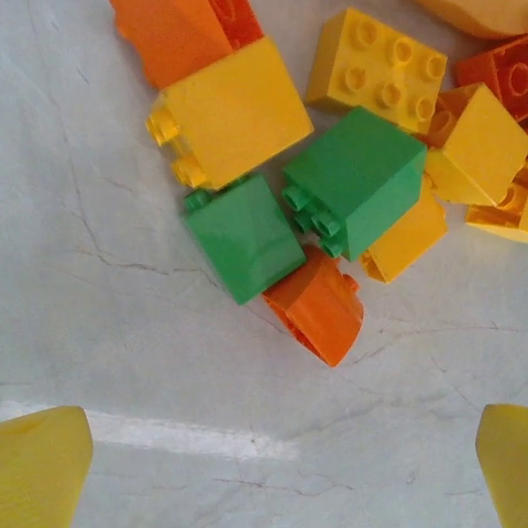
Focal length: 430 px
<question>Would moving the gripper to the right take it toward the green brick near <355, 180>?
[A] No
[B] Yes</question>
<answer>B</answer>
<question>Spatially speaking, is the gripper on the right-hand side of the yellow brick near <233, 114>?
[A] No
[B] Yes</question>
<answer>B</answer>
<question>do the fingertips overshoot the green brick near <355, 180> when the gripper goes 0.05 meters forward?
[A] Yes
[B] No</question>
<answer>B</answer>
